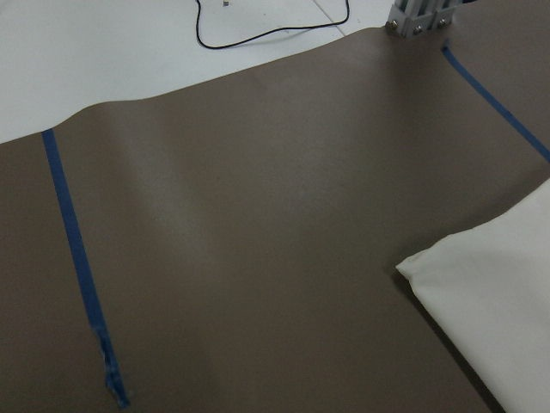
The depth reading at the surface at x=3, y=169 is 34 cm.
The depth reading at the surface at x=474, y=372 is 26 cm.
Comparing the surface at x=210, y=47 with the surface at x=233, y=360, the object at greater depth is the surface at x=210, y=47.
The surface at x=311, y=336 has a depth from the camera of 27 cm.
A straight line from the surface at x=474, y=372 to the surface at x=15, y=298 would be 32 cm long.
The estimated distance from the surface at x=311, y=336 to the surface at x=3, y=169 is 29 cm.
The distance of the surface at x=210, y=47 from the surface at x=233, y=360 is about 47 cm.
